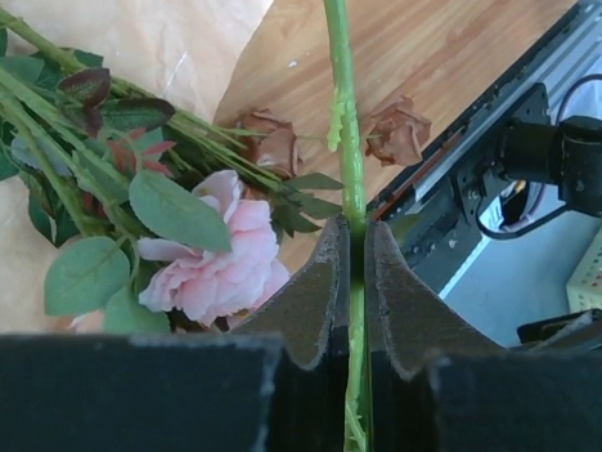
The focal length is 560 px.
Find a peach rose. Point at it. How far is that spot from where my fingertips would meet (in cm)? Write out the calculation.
Where the fingertips would meet: pixel (358, 225), depth ≈ 14.9 cm
Peach rose: pixel (215, 285), depth ≈ 24.8 cm
Forward = object depth − fingertip depth = 24.8 − 14.9 = 9.9 cm
Right of the fingertips ≈ -6.5 cm
Down from the fingertips ≈ 3.8 cm
Total distance = √(forward² + right² + down²) = √(9.9² + (-6.5)² + 3.8²) = 12.4 cm
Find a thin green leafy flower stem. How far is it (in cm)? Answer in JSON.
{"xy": [344, 107], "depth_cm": 14.6}
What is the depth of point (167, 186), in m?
0.256
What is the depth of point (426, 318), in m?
0.081
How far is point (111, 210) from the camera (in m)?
0.252
